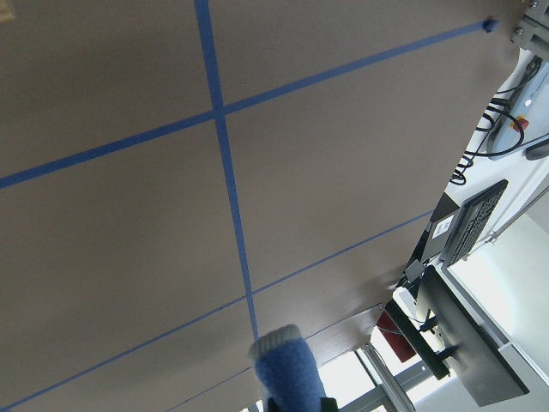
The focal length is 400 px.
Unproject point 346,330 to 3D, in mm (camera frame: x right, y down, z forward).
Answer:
(207, 354, 1159)

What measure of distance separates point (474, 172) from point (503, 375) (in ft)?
1.56

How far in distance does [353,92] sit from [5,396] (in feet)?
2.02

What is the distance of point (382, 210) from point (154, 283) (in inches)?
15.18

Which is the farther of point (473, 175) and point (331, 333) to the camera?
point (331, 333)

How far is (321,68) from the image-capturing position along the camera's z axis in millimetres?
382

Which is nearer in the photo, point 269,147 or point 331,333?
point 269,147

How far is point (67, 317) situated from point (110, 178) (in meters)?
0.23

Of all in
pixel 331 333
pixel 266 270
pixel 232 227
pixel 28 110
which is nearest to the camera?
pixel 28 110

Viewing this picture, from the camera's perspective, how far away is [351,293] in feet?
3.06

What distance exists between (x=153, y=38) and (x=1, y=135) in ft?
0.43

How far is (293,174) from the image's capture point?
487mm

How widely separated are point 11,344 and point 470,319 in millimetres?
850

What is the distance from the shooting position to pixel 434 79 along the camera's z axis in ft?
1.56

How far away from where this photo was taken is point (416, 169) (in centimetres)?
62.6

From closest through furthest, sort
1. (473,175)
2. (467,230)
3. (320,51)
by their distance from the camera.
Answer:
(320,51), (473,175), (467,230)

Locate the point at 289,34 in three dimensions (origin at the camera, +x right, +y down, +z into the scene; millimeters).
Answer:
(12, -147, 338)

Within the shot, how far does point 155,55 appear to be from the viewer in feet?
0.97

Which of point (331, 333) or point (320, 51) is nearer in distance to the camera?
point (320, 51)

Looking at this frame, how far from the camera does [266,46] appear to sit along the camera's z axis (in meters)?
0.34

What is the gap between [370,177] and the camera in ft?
1.89

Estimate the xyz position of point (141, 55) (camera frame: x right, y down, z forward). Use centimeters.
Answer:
(-9.7, -11.2, 29.2)

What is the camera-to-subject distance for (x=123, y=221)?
40.8 cm
